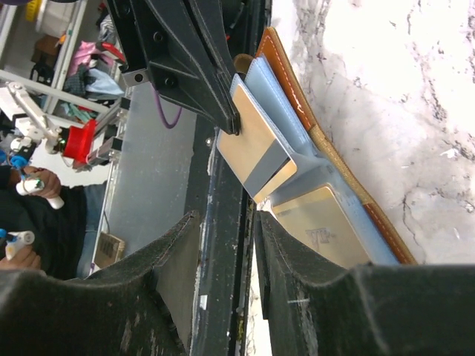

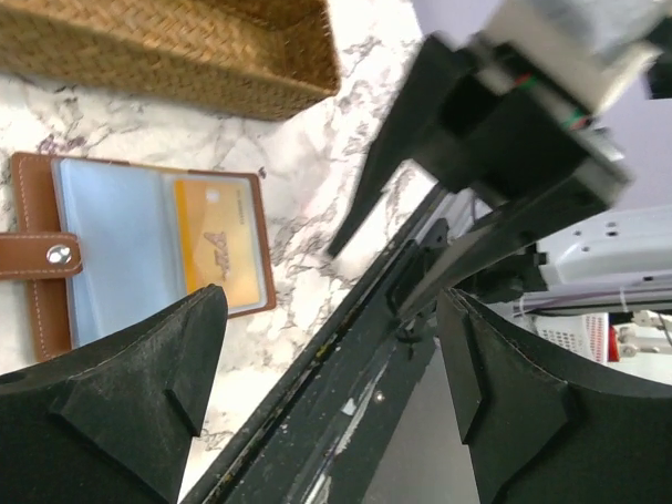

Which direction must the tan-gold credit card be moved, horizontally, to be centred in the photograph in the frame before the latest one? left
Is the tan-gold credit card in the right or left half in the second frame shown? left
